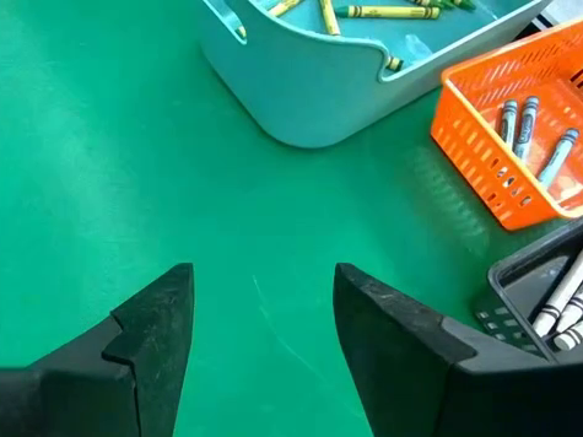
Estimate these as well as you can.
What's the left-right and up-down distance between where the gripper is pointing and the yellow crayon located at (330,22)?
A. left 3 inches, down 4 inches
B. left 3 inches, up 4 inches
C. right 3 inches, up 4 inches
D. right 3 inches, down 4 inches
C. right 3 inches, up 4 inches
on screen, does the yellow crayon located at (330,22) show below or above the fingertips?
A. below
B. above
B. above
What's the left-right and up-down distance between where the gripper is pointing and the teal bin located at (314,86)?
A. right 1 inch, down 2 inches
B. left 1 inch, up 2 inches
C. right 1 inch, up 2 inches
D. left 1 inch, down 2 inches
C. right 1 inch, up 2 inches
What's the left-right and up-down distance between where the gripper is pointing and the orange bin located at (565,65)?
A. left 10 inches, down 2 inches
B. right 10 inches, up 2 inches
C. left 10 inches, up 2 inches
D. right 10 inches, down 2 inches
B. right 10 inches, up 2 inches
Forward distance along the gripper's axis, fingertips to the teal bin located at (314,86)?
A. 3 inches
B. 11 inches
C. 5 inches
C. 5 inches
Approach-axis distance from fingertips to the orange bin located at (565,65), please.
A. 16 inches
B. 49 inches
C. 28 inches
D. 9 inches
D. 9 inches
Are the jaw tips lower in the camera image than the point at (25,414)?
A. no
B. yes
A. no
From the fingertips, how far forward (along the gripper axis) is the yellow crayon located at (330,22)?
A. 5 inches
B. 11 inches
B. 11 inches
